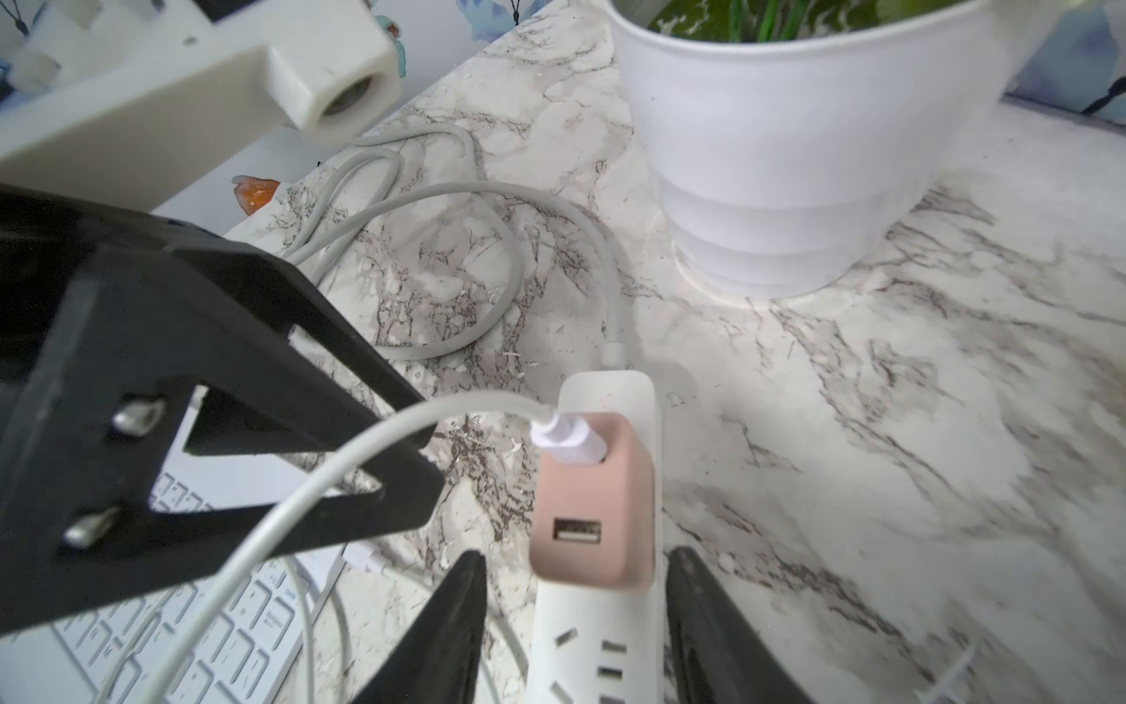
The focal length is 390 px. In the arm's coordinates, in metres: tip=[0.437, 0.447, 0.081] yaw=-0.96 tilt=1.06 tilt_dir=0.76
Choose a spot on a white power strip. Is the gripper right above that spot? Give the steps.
White power strip: pixel (603, 640)
Going straight down, the gripper lands at: (568, 574)
Offset right in the image ~ 0.001 m
Offset up in the image ~ -0.013 m
Image right, in the arm's axes = (cos(yaw), sin(yaw)) = (cos(-0.96), sin(-0.96)) = (0.574, -0.819)
Image up, in the arm's axes = (-sin(yaw), cos(yaw)) = (0.819, 0.574)
Move = offset right * image right + offset up * image up = 0.001 * (0.574, -0.819) + (-0.013) * (0.819, 0.574) = (-0.010, -0.008) m
Goal = tip + move = (0.437, 0.447) + (-0.010, -0.008) = (0.427, 0.439) m
Distance to move = sqrt((-0.010)**2 + (-0.008)**2) = 0.013 m
Lined up (within 0.02 m)? 0.013 < 0.02, so yes
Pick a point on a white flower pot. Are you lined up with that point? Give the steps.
White flower pot: pixel (792, 152)
Going straight down, the gripper lands at: (568, 574)
Offset right in the image ~ 0.071 m
Offset up in the image ~ 0.094 m
Image right, in the arm's axes = (cos(yaw), sin(yaw)) = (cos(-0.96), sin(-0.96)) = (0.574, -0.819)
Image up, in the arm's axes = (-sin(yaw), cos(yaw)) = (0.819, 0.574)
Move = offset right * image right + offset up * image up = 0.071 * (0.574, -0.819) + 0.094 * (0.819, 0.574) = (0.118, -0.004) m
Goal = tip + move = (0.437, 0.447) + (0.118, -0.004) = (0.555, 0.443) m
Distance to move = sqrt(0.118**2 + (-0.004)**2) = 0.118 m
Lined up (within 0.02 m)? 0.118 >= 0.02, so no
